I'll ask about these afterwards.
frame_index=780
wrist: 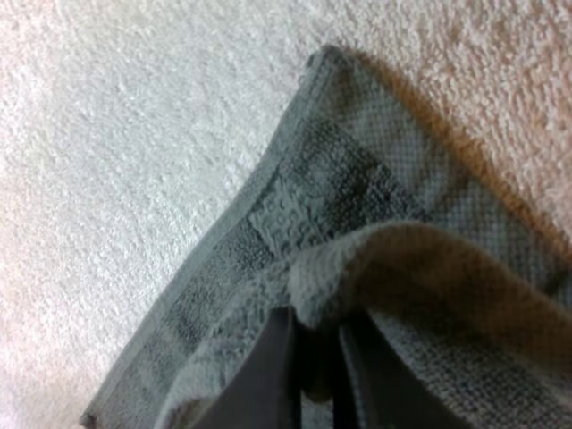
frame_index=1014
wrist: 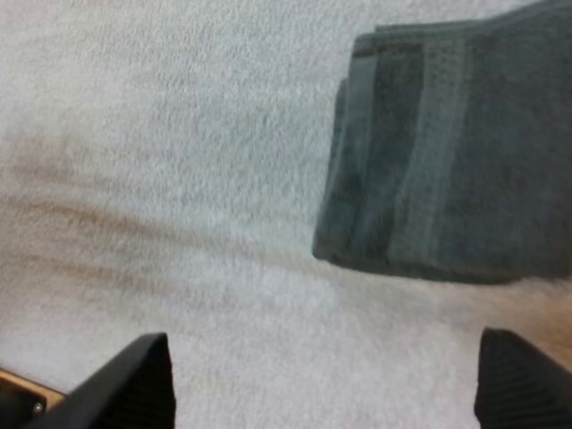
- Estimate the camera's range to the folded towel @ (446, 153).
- About 285 millimetres.
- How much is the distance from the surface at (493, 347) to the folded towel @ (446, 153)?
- About 194 millimetres.
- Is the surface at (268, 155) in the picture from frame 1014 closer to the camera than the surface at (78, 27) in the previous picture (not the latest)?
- No.
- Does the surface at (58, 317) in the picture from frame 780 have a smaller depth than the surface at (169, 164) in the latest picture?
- Yes.
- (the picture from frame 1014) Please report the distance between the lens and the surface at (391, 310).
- About 300 millimetres.
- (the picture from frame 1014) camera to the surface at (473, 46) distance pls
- About 286 millimetres.
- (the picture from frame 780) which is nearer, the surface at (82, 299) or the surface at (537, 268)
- The surface at (537, 268).
